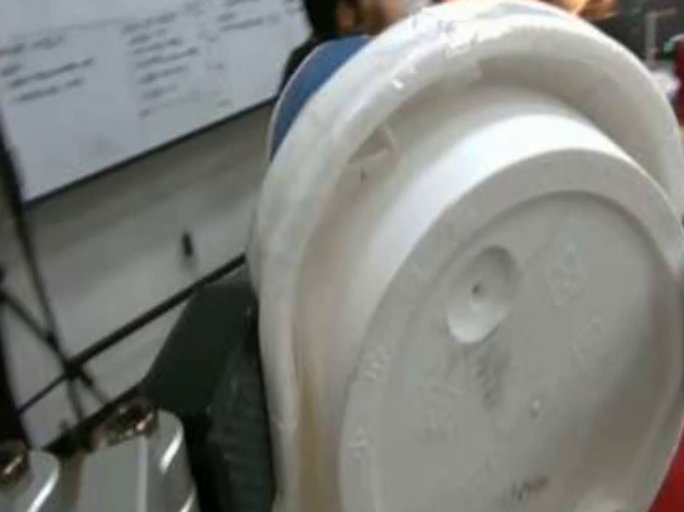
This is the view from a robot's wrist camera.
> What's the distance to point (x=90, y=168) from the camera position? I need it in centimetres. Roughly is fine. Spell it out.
two hundred thirty-one centimetres
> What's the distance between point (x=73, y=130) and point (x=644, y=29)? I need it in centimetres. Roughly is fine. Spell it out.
one hundred eighty-eight centimetres
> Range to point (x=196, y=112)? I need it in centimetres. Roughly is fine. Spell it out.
two hundred fifty-two centimetres
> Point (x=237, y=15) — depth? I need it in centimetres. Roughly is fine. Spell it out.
two hundred fifty-seven centimetres
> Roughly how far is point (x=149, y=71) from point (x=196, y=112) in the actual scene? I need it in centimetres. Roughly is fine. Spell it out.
twenty-one centimetres
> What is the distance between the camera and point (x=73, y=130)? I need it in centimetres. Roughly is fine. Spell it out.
two hundred twenty-six centimetres
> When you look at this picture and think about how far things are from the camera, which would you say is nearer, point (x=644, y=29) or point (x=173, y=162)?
point (x=644, y=29)
